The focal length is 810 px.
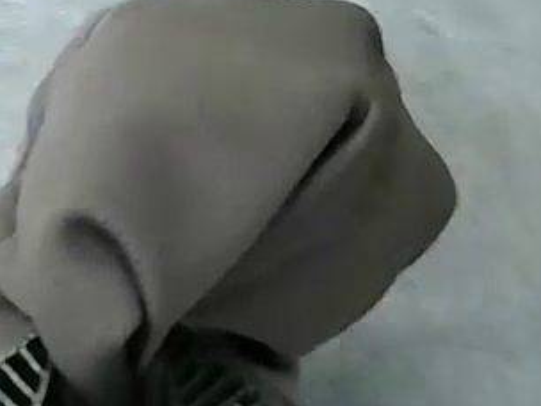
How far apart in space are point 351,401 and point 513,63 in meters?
0.17

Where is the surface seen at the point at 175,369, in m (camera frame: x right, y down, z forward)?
(-0.014, 0.024, 0.115)

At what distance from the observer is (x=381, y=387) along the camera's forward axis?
341mm

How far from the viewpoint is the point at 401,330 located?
0.35m

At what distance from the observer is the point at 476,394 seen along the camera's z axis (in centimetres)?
34.1

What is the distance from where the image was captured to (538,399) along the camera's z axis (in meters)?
0.34

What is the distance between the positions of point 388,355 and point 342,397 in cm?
2.6

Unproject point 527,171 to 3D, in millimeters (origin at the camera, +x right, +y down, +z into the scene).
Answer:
(111, -14, 376)

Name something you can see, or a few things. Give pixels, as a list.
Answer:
- dark grey shirt (205,173)

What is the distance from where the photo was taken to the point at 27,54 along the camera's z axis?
1.289 ft

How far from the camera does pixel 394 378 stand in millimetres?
342

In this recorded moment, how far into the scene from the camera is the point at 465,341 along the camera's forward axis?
13.72 inches

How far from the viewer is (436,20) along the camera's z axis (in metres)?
0.40

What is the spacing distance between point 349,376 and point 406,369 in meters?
0.02
